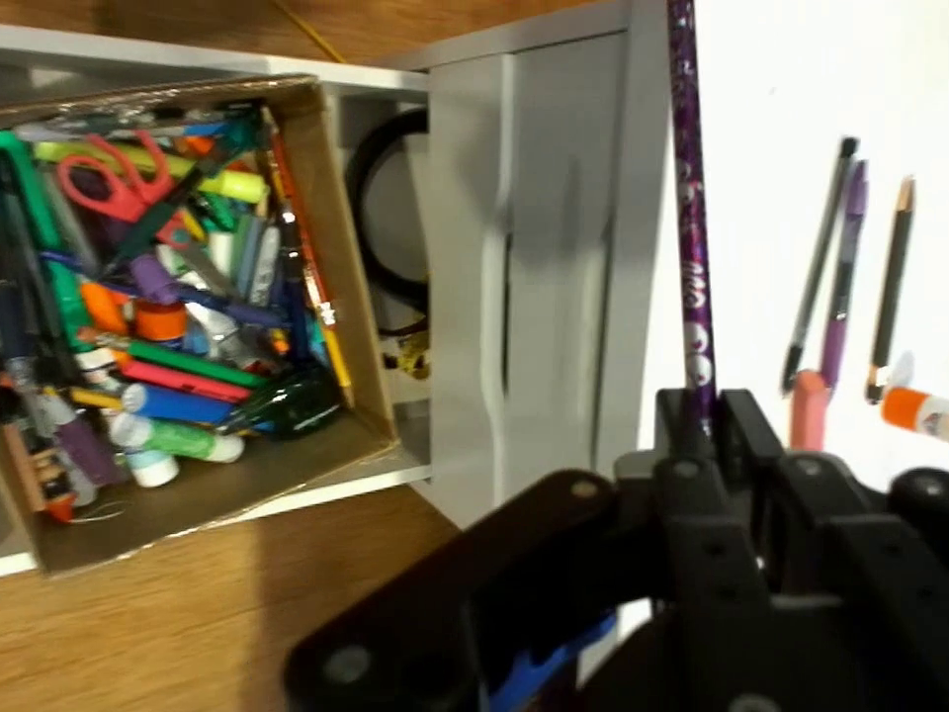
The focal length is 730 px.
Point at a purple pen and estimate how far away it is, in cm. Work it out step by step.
Position in the image: (856, 191)
Edges: (828, 386), (862, 160)
Apparent size = √((862 - 828)² + (386 - 160)²) = 229 px
True size ≈ 13.0 cm
Distance = focal length × true size / apparent size = 730 × 13.0 / 229 = 41.4 cm
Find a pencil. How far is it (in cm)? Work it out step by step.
Position in the image: (905, 209)
Edges: (872, 404), (910, 176)
Apparent size = √((910 - 872)² + (404 - 176)²) = 231 px
True size ≈ 14.4 cm
Distance = focal length × true size / apparent size = 730 × 14.4 / 231 = 45.5 cm
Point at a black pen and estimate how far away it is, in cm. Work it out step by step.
Position in the image: (847, 141)
Edges: (783, 393), (850, 138)
Apparent size = √((850 - 783)² + (393 - 138)²) = 264 px
True size ≈ 14.4 cm
Distance = focal length × true size / apparent size = 730 × 14.4 / 264 = 39.8 cm
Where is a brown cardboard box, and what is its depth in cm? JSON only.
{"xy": [215, 490], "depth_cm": 45.6}
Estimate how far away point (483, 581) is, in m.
0.10
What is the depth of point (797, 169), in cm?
37.7
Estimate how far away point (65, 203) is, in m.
0.39
